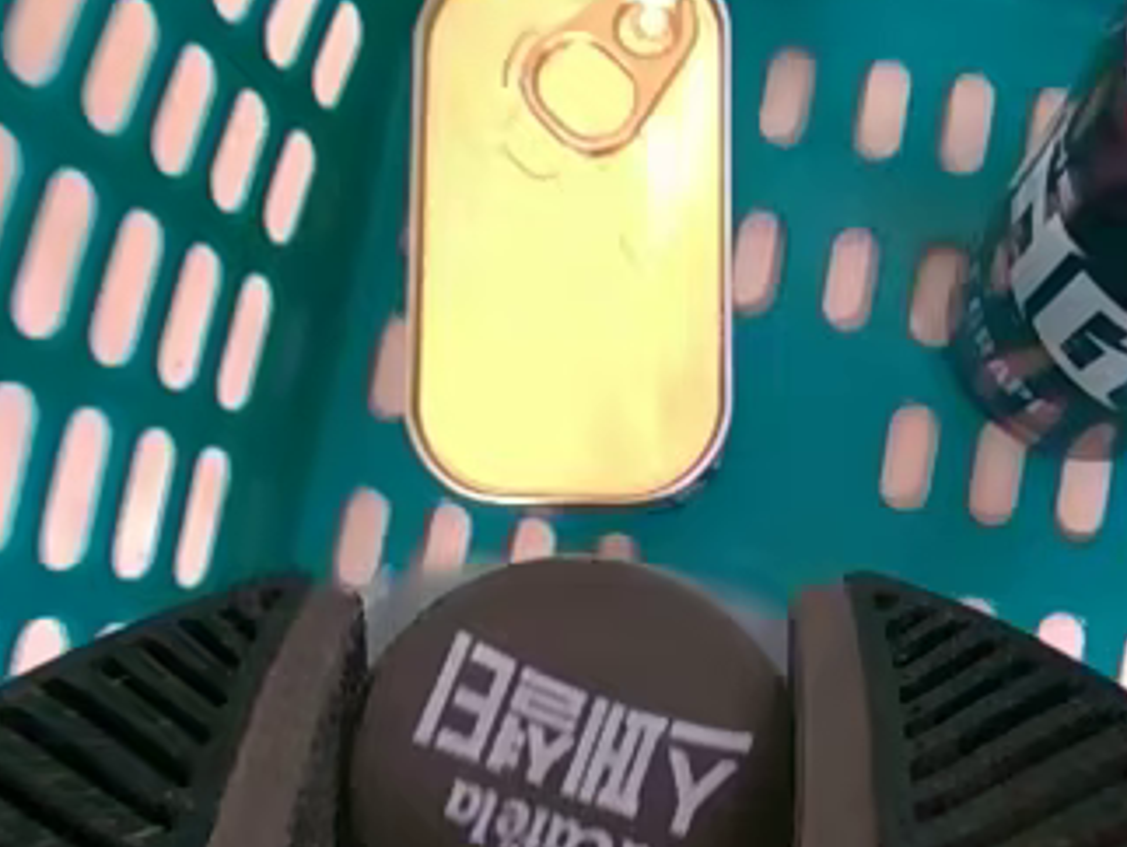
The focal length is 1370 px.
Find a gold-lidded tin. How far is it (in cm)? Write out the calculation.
Pixel: (572, 120)
Endpoints: (411, 225), (726, 225)
Size in pixels = 726 − 411 = 315 px
Physical size ≈ 5.5 cm
Distance = focal length × physical size / size in pixels = 1370 × 5.5 / 315 = 23.9 cm
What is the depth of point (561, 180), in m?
0.239
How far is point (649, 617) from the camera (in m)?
0.116
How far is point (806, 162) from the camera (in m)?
0.289
